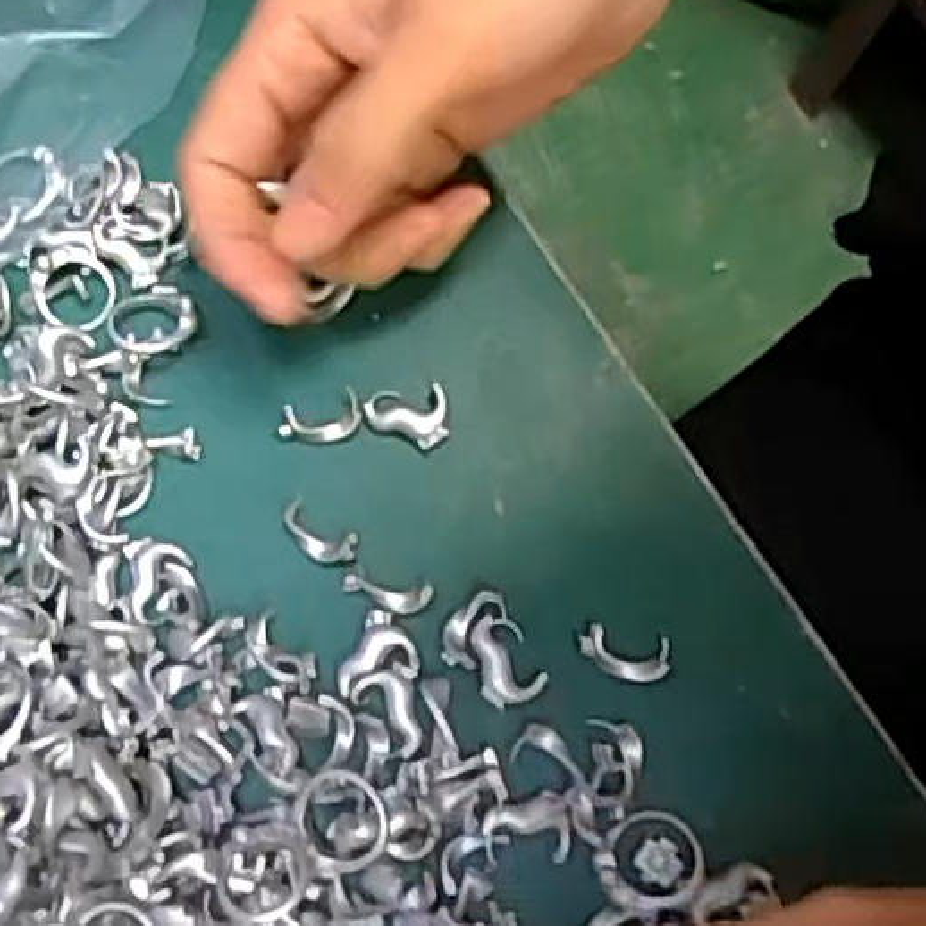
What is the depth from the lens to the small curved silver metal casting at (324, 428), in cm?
29.1
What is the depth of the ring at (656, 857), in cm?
25.8
